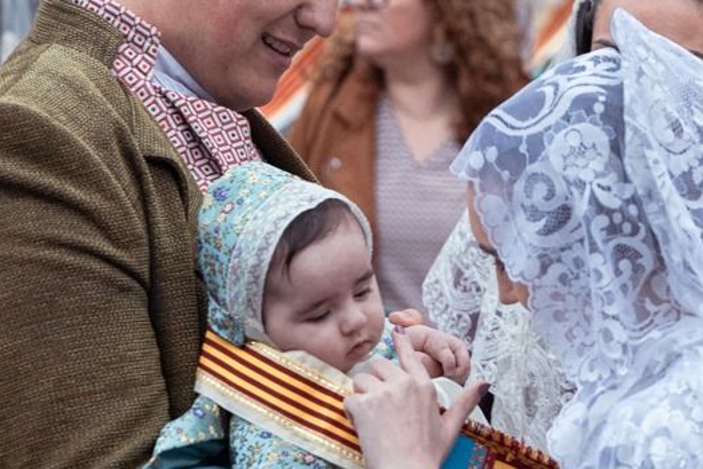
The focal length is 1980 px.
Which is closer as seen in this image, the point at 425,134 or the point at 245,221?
the point at 245,221

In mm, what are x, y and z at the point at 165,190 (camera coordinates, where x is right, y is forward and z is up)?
(-232, 2470, 55)

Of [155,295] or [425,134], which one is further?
[425,134]

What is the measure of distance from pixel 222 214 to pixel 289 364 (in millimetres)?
201

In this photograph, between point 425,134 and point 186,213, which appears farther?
point 425,134

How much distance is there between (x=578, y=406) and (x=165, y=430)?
19.1 inches

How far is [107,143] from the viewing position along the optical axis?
7.90 feet

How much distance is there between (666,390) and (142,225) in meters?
0.66

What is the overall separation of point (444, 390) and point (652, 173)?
0.54 meters

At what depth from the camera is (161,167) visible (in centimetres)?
248

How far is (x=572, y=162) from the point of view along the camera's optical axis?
2289mm

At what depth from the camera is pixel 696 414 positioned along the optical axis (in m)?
2.21

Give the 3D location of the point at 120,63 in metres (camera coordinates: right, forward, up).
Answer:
(-0.30, 2.59, 0.22)

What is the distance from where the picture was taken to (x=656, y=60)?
2.34m

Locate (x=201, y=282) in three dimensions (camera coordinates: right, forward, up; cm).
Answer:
(-19, 248, -6)

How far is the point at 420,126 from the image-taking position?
5101 mm

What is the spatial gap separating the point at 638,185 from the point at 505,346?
983 mm

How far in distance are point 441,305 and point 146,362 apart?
4.00 ft

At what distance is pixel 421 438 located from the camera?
2419mm

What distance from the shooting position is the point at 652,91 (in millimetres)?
2312

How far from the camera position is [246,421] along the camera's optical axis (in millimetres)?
2377
